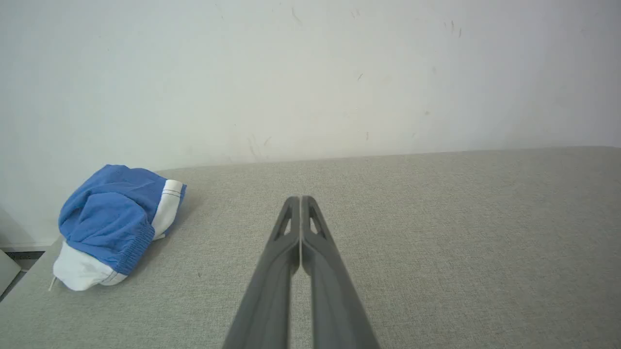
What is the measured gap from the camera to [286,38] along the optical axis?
0.429m

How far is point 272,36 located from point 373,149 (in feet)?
1.052

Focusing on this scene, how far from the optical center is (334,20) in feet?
1.365

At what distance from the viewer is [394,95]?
19.52 inches

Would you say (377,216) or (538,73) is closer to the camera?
(377,216)

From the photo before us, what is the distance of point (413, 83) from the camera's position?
484 mm

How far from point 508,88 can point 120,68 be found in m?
0.781

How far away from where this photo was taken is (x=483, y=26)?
0.427 m

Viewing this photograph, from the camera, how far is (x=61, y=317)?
22.3 centimetres

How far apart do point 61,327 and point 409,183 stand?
0.431 metres

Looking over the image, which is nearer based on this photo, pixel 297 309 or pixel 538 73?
pixel 297 309

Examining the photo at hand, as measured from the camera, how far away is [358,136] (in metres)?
0.548

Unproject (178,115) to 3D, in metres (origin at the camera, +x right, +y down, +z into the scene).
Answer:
(-0.272, -0.113, 0.504)

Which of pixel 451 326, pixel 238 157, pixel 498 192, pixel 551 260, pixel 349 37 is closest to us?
pixel 451 326

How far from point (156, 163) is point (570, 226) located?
2.425 ft

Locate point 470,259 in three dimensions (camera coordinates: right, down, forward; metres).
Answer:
(0.164, 0.092, 0.240)

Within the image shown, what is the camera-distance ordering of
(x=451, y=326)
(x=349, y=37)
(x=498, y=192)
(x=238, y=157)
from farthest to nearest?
(x=238, y=157) > (x=349, y=37) > (x=498, y=192) > (x=451, y=326)

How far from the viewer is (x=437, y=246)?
0.254 m

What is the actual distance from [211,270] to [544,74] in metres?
0.706

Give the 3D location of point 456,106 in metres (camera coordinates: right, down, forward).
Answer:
(0.320, -0.134, 0.515)

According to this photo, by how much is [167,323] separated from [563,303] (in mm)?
352

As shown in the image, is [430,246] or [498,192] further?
[498,192]

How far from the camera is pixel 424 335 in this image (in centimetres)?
18.9
